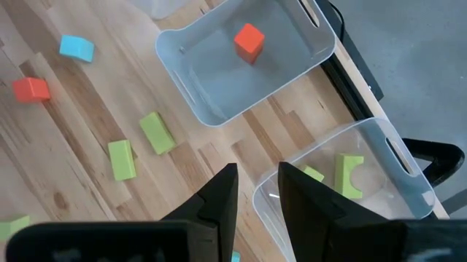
Question: Would a rightward swipe starting at the blue block located at (76, 47), as seen by the camera, head toward the green block located at (157, 135)?
Answer: Yes

Question: Would pulling the green block located at (157, 135) toward the blue block located at (76, 47) mean dragging it to the right in the image?
Answer: No

Question: Starting a slow upward pan at the bottom of the picture, which would a viewer see before the other: the green block located at (157, 135) or the blue block located at (76, 47)?
Answer: The green block

Question: Moving the red-orange cube located at (30, 87) away from the photo's centre by pulling: which side is the puller on, left or right?
Answer: Left

Question: Which direction, left or right, would a camera pan that heads away from the red-orange cube located at (30, 87)?
Answer: Right

Question: After rotating the image 180 degrees, would the blue block located at (76, 47) be shown higher than the green block located at (157, 135)?
Answer: No

